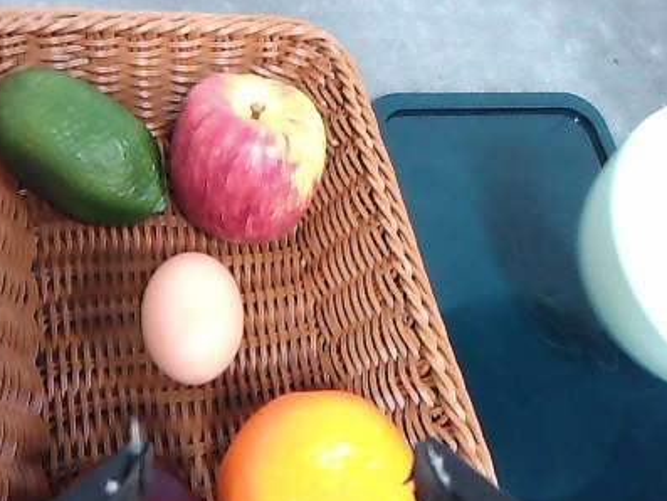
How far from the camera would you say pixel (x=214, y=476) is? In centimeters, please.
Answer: 32 centimeters
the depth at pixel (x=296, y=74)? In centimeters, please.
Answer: 39 centimeters
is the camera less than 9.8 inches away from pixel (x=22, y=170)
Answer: no
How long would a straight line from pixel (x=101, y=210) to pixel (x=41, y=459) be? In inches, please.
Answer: 4 inches
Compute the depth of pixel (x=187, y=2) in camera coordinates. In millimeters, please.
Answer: 462 millimeters
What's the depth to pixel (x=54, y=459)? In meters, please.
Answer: 0.30 meters
